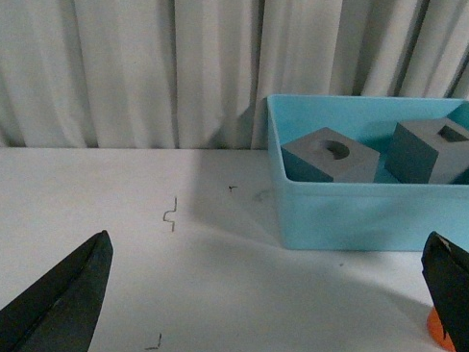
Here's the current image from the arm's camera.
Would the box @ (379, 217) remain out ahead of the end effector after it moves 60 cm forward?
No.
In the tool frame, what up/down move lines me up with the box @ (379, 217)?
Down: 20.1 cm.
